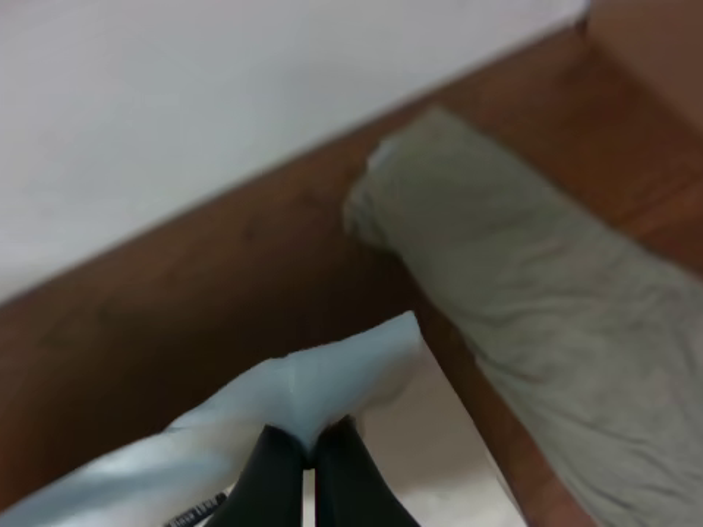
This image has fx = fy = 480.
### Guess how far the point at [172, 56] is from the lens.
~50.2 centimeters

### Guess how far the khaki-grey garment near [529, 293] is from the lens.
~52.8 centimeters

### Guess how far the point at [254, 456] is from the lens.
~6.9 centimeters

### Guess how far the point at [423, 334] is from the lens.
~55.0 centimeters

### Guess how far the point at [18, 292] is from the lens.
~68.9 centimeters

